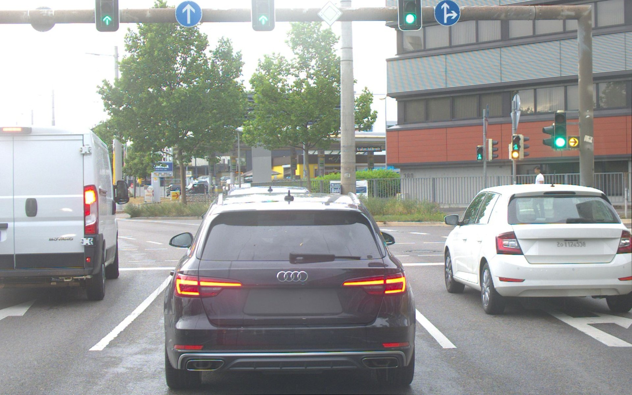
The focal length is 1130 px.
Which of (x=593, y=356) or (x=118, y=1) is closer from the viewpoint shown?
(x=593, y=356)

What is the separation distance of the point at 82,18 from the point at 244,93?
3054 centimetres

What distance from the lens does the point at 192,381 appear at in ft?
24.2

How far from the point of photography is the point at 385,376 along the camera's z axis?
25.0 feet

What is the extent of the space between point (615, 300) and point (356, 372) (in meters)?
6.12

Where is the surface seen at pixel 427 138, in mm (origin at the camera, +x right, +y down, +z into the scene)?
(6299, -3057, 62684)

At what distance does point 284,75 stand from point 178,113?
327 inches

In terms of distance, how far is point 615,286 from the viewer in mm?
12148

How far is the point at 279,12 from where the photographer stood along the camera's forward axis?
24.9 metres

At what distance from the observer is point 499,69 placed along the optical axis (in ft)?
194

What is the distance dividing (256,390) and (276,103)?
134 ft

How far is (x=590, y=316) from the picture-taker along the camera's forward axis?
482 inches

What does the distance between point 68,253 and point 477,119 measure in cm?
4853

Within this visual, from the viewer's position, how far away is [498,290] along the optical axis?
12551mm

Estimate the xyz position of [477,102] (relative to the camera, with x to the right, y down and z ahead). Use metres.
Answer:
(8.86, -4.89, 60.95)

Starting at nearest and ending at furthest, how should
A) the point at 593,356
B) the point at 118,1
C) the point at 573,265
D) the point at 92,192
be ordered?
the point at 593,356, the point at 573,265, the point at 92,192, the point at 118,1

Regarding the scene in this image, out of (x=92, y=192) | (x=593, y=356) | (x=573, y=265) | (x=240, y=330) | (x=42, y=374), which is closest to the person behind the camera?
(x=240, y=330)

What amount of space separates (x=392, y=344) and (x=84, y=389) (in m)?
2.46

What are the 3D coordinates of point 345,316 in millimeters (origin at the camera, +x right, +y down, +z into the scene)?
(209, 795, 7365)

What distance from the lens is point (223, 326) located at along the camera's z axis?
7262 millimetres

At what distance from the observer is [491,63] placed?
59.6m

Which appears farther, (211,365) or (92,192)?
(92,192)

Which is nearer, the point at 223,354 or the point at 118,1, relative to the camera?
the point at 223,354
